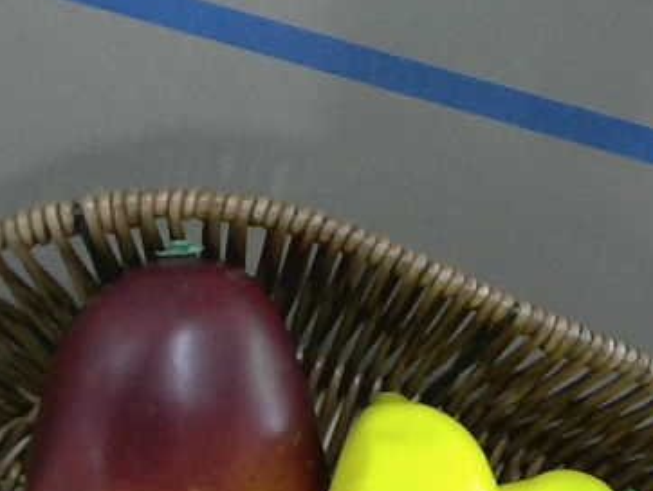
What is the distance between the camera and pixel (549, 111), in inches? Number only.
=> 9.4
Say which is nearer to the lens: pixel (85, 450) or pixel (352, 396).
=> pixel (85, 450)
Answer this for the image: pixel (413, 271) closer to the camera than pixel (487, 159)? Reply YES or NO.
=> YES
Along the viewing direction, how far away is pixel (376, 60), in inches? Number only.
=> 9.2
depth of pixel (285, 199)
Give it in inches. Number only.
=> 9.2
